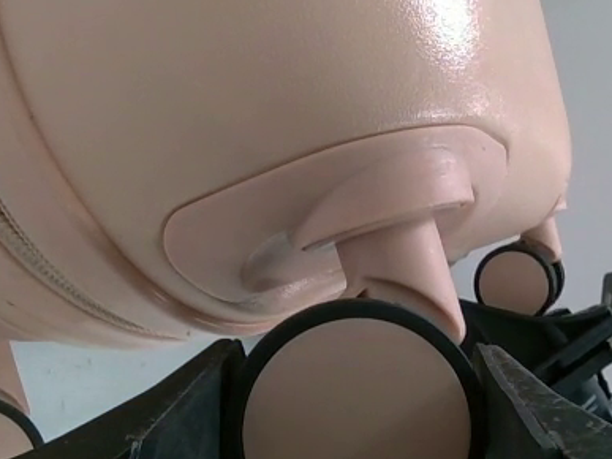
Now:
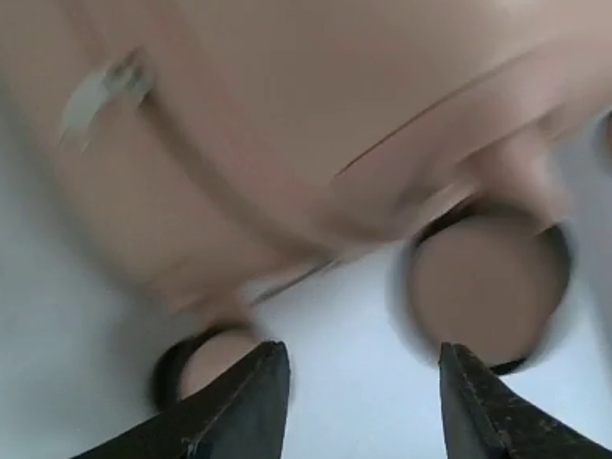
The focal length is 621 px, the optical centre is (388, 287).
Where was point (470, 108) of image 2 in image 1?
moved
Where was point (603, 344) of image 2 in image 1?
hidden
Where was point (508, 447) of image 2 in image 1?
on the gripper
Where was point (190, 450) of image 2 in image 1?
on the gripper
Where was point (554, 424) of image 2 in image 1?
on the gripper
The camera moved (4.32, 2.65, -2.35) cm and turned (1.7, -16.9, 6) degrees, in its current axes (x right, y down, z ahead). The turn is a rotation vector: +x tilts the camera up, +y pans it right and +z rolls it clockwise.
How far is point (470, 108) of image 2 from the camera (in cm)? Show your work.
In image 1: it moved, so can't triangulate
Depth ≈ 19.1 cm
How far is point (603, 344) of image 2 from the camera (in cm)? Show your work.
In image 1: hidden, so can't triangulate
Depth ≈ 77.7 cm
